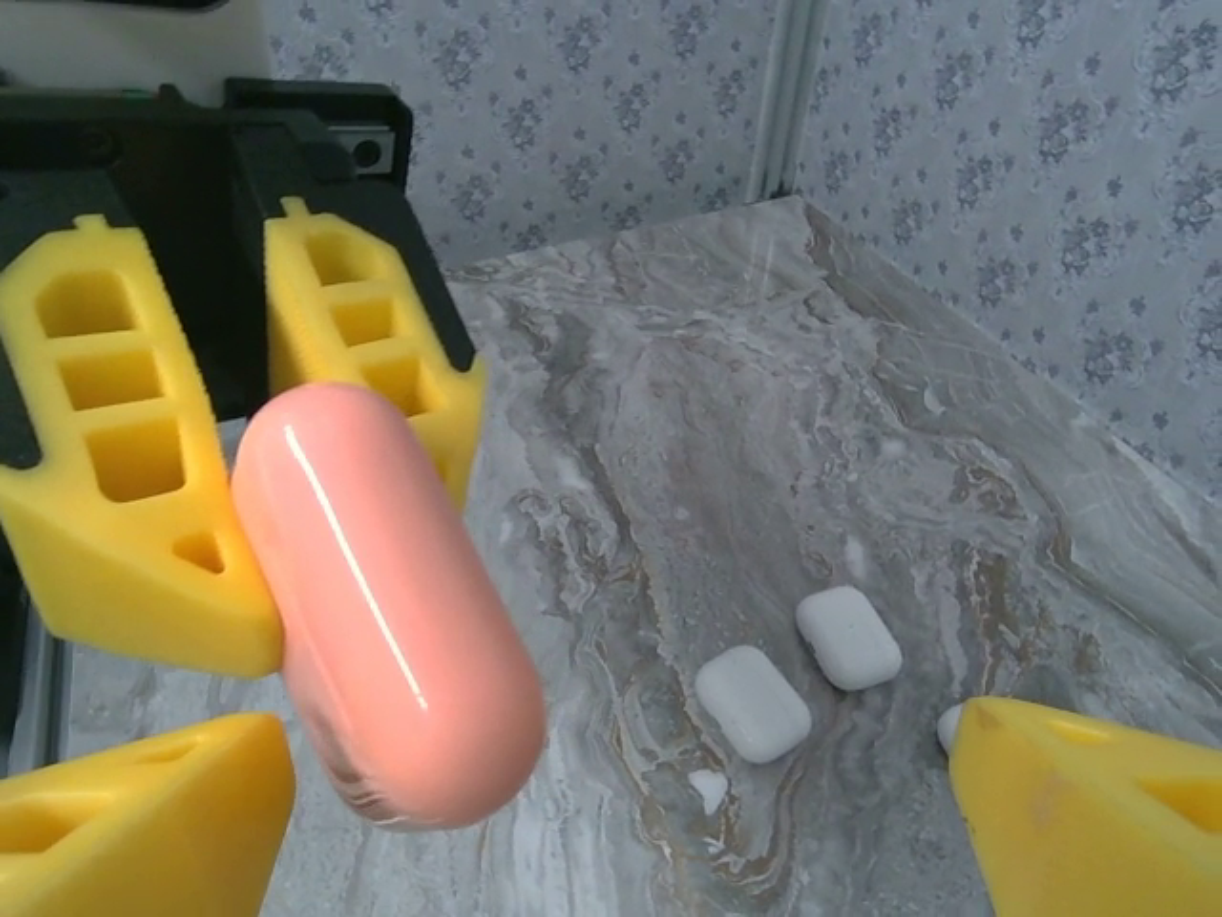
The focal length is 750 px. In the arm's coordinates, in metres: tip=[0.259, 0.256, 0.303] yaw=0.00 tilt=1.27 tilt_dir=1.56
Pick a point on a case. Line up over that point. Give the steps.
Case: pixel (382, 602)
Going straight down, the gripper lands: below the picture
Error right in the picture ~ -0.027 m
Error up in the picture ~ 0.003 m
Picture right, in the arm's axes = (cos(yaw), sin(yaw)) = (cos(0.00), sin(0.00)) = (1.000, 0.000)
Picture up, in the arm's axes = (-sin(yaw), cos(yaw)) = (0.000, 1.000)
Move = error right * picture right + error up * picture up = -0.027 * (1.000, 0.000) + 0.003 * (0.000, 1.000) = (-0.027, 0.003) m
New position = tip + move = (0.259, 0.256) + (-0.027, 0.003) = (0.232, 0.259) m
Length of the move = sqrt((-0.027)**2 + 0.003**2) = 0.027 m
Lined up to begin with (within 0.02 m)? 0.027 >= 0.02, so no
